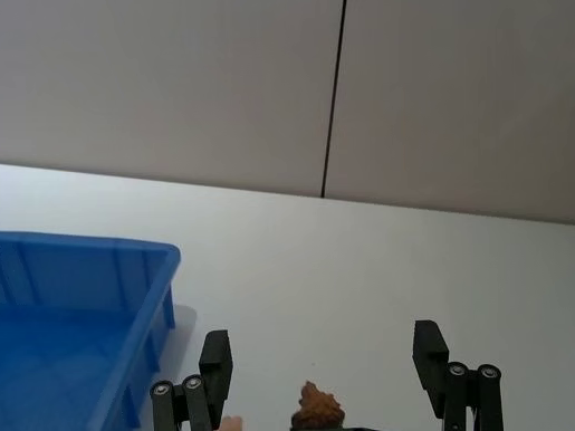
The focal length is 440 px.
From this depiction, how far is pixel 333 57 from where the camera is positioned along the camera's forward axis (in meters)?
0.512

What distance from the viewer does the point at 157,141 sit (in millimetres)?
591

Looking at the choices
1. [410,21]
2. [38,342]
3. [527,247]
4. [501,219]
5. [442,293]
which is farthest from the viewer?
[501,219]

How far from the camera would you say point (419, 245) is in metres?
0.507

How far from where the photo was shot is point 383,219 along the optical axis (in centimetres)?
55.3

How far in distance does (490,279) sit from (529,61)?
250mm

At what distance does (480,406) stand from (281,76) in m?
0.459

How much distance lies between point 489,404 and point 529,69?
46.8 cm

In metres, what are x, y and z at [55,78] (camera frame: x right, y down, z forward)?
(-0.288, -0.170, 0.561)

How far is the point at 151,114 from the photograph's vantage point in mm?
573

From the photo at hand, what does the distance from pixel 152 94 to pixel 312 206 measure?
9.60 inches

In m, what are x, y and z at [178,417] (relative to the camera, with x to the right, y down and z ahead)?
(-0.036, 0.066, 0.144)

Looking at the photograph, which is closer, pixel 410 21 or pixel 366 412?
pixel 366 412

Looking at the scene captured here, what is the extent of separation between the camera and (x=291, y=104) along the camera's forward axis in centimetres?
54.5

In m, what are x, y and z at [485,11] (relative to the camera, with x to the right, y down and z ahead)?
(0.213, -0.220, 0.465)

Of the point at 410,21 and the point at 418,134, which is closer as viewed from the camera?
the point at 410,21

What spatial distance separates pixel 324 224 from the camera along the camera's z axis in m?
0.534

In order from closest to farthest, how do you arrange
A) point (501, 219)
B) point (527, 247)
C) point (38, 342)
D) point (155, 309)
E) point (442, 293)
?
1. point (155, 309)
2. point (38, 342)
3. point (442, 293)
4. point (527, 247)
5. point (501, 219)

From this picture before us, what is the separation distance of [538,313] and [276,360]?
0.266 metres

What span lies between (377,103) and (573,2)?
225mm

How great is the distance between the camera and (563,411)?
32.2 centimetres

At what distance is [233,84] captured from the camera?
1.776 feet

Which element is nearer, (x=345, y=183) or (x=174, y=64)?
(x=174, y=64)
